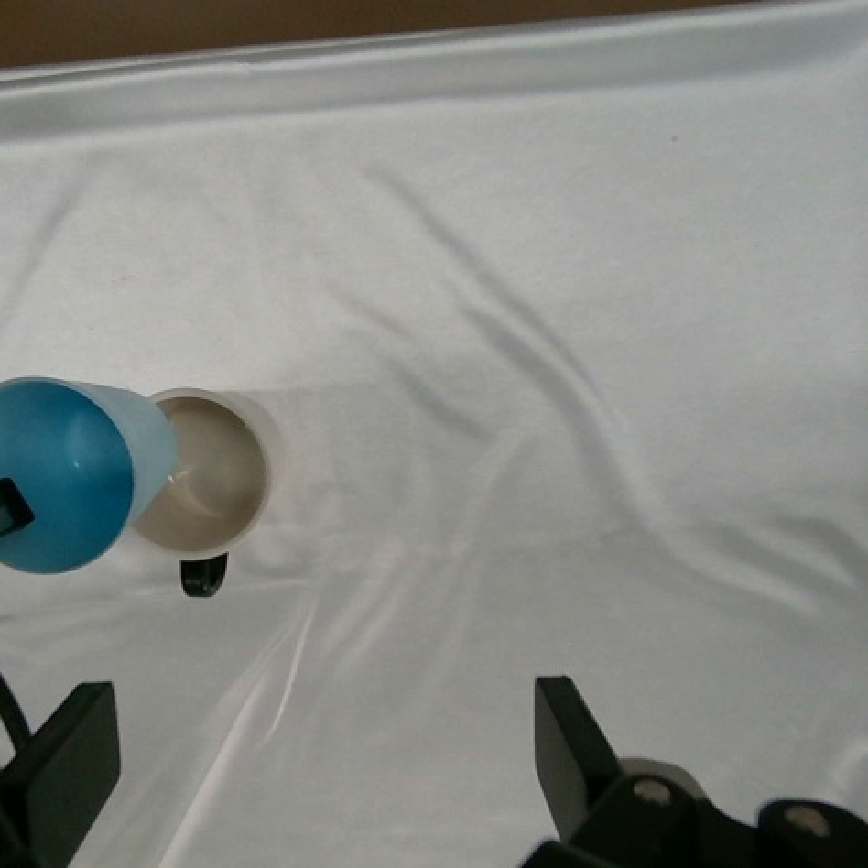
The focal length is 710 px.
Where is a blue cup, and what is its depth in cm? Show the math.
Pixel: (88, 451)
Edge pixels: (51, 379), (95, 557)
Apparent size = sqrt((95 - 51)^2 + (557 - 379)^2) = 183 px
Real size: about 8.0 cm
Depth = focal length * real size / apparent size = 710 * 8.0 / 183 = 31.0 cm
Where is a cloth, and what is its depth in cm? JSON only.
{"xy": [561, 290], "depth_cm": 46.1}
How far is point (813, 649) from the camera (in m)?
0.477
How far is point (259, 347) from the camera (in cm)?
46.9
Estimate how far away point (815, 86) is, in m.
0.447
